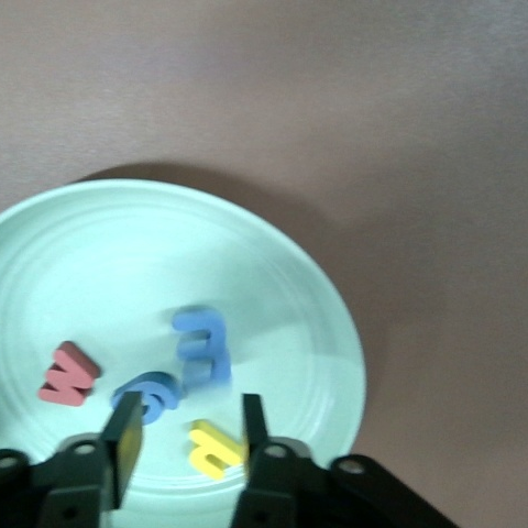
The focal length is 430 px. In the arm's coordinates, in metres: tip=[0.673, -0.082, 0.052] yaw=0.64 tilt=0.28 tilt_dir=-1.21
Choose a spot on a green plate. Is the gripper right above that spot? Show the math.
Green plate: pixel (90, 264)
Where the gripper would land: (204, 361)
Offset right in the image: about -0.052 m
Offset up in the image: about 0.050 m
Image right, in the arm's axes = (cos(yaw), sin(yaw)) = (cos(0.64), sin(0.64)) = (0.802, 0.597)
Image up, in the arm's axes = (-sin(yaw), cos(yaw)) = (-0.597, 0.802)
Move = offset right * image right + offset up * image up = -0.052 * (0.802, 0.597) + 0.050 * (-0.597, 0.802) = (-0.072, 0.009) m
Goal = tip + move = (0.673, -0.082) + (-0.072, 0.009) = (0.601, -0.073) m
Length of the move = sqrt((-0.072)^2 + 0.009^2) = 0.073 m
Lined up (within 0.02 m)? 0.073 >= 0.02, so no
